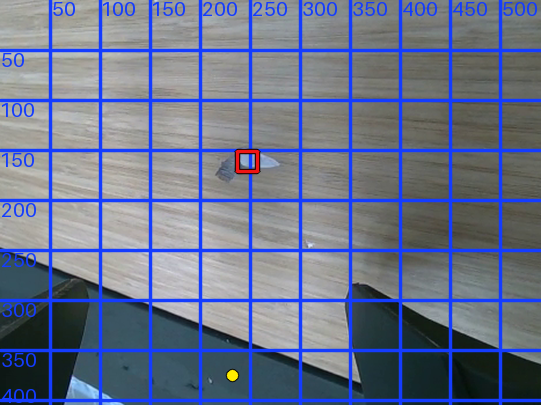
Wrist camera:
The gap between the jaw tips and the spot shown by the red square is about 2 inches.
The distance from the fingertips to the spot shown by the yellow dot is 4 inches.
